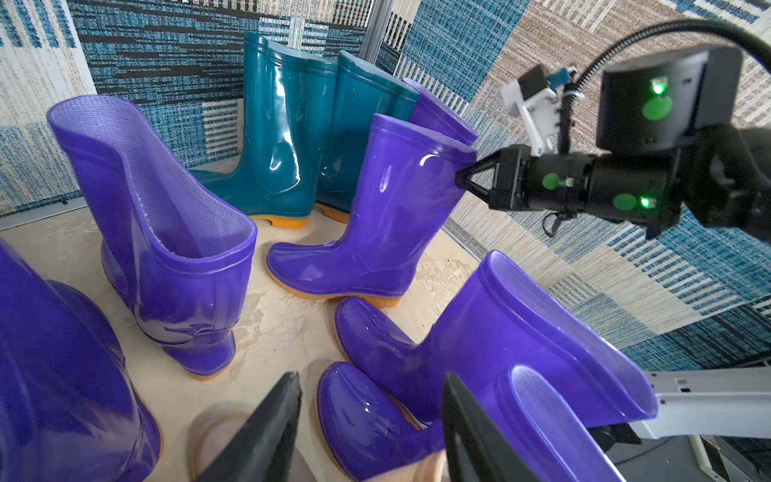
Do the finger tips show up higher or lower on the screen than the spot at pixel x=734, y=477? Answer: Higher
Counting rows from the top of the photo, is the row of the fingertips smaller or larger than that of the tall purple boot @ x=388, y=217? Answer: Larger
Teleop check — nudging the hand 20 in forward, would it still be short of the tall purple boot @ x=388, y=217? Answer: No
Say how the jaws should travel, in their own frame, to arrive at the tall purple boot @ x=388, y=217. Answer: Right by 2.2 cm, down by 6.9 cm, forward by 29.7 cm
